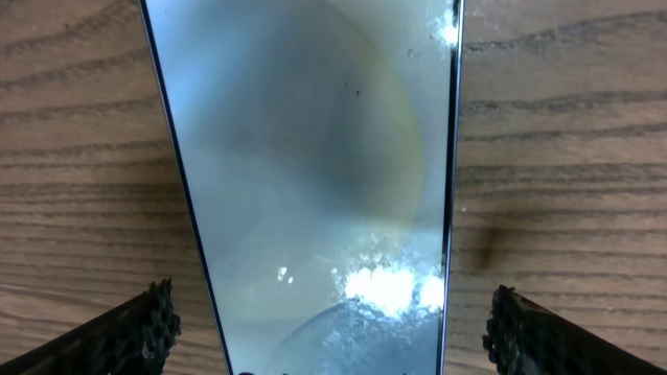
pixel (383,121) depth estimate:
85 millimetres
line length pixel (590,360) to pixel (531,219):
47 millimetres
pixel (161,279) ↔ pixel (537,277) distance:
127 millimetres
